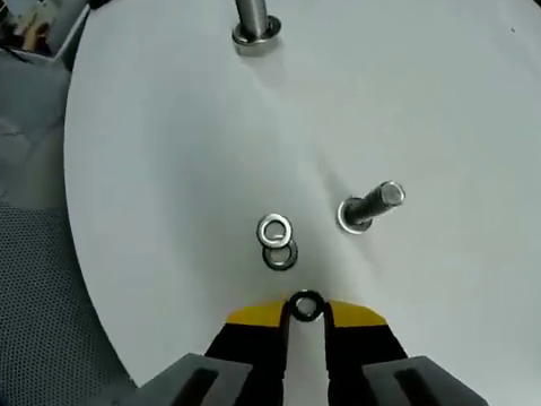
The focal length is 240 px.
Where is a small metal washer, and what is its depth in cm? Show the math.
Location: (271, 243)
Opposite edges: (275, 214), (275, 248)
Size in the image = 248 − 214 = 34 px
Real size ≈ 1.8 cm
Depth = focal length × real size ÷ size in the image = 240 × 1.8 ÷ 34 = 12.7 cm
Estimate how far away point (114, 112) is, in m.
0.147
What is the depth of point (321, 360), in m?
0.114
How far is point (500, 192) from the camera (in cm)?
13.1
